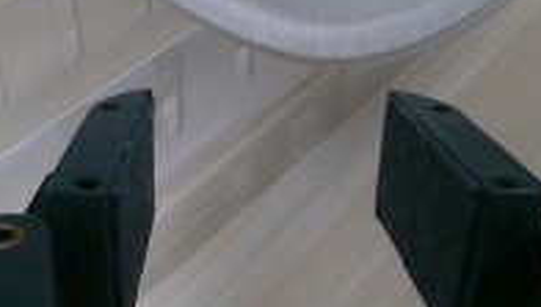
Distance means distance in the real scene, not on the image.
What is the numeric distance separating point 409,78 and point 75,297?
23.8cm

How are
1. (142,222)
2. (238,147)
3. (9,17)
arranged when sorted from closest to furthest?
(142,222) → (9,17) → (238,147)

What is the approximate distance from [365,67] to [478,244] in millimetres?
223

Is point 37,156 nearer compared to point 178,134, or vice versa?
point 37,156

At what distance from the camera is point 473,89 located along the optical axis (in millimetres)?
290

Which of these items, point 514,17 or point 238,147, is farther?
point 514,17

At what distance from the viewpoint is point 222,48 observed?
22.0cm

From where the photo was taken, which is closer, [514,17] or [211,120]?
[211,120]

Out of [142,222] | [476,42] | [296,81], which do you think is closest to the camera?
[142,222]

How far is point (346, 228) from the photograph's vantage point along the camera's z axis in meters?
0.24

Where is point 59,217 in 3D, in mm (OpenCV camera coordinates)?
(-28, 8, 78)

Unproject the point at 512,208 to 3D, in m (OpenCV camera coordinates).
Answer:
(0.031, 0.007, 0.080)

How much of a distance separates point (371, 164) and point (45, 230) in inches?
7.86

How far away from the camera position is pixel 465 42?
12.26 inches

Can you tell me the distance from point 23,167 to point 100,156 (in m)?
0.10

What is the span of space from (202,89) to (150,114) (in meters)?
0.12

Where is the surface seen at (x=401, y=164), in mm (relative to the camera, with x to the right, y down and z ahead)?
(23, 2, 108)

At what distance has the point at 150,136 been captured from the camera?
0.11m

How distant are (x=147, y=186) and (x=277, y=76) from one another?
165mm

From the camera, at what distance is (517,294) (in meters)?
0.09

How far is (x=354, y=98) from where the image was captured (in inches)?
11.17

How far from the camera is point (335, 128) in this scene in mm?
272

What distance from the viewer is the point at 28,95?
0.805 feet
